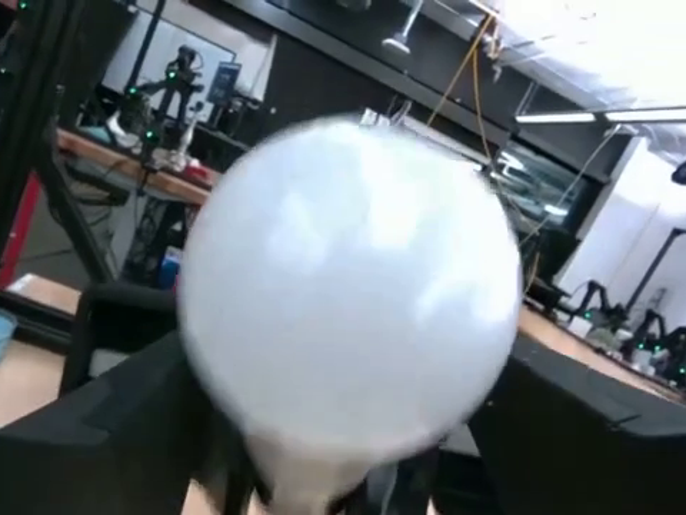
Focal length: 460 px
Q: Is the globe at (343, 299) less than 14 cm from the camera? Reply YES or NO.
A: YES
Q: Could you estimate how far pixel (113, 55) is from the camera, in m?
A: Approximately 3.270 m
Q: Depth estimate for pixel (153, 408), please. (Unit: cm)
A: Approximately 6.8 cm
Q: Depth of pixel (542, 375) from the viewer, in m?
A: Approximately 0.077 m
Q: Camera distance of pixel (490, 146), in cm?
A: Approximately 468.5 cm
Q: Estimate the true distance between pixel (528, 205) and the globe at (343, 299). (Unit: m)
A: Approximately 5.127 m
